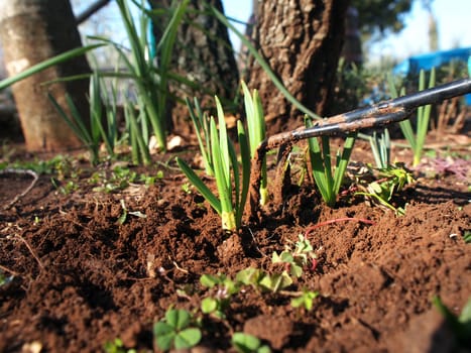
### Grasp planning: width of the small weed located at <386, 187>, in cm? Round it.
5 cm

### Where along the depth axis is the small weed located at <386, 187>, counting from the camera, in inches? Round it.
19 in

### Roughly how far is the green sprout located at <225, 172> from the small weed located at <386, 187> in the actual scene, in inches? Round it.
7 in

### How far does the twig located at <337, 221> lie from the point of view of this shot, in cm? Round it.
45 cm

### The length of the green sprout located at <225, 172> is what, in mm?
127 mm

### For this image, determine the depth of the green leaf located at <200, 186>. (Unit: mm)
422 mm

